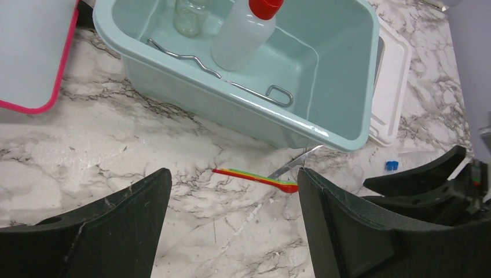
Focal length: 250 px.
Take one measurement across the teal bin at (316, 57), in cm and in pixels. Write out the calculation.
Real size ~ 28.9 cm
Edge pixels: (127, 75), (374, 75)
Size in the image = 374 - 127 = 247 px
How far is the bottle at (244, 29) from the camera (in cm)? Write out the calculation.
Real size ~ 5.6 cm
Edge pixels: (226, 19), (265, 41)
Size in the image = sqrt((265 - 226)**2 + (41 - 19)**2) = 45 px
Depth = focal length * real size / size in the image = 250 * 5.6 / 45 = 31.1 cm
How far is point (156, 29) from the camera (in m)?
0.349
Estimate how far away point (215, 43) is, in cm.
35.7
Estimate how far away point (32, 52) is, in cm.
25.0
